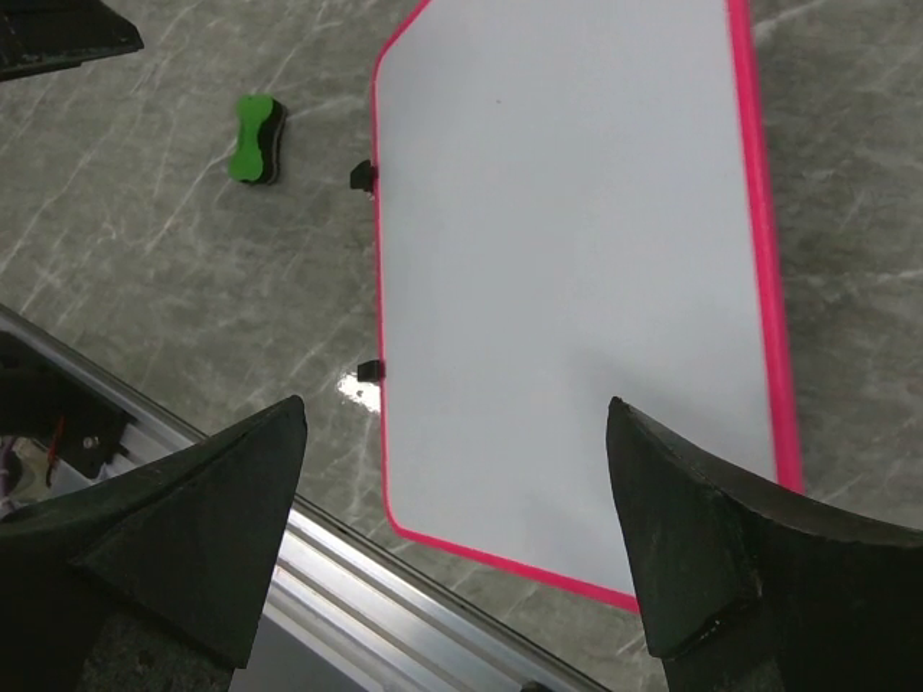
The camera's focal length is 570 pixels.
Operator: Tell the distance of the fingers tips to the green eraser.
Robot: About 41.5 centimetres
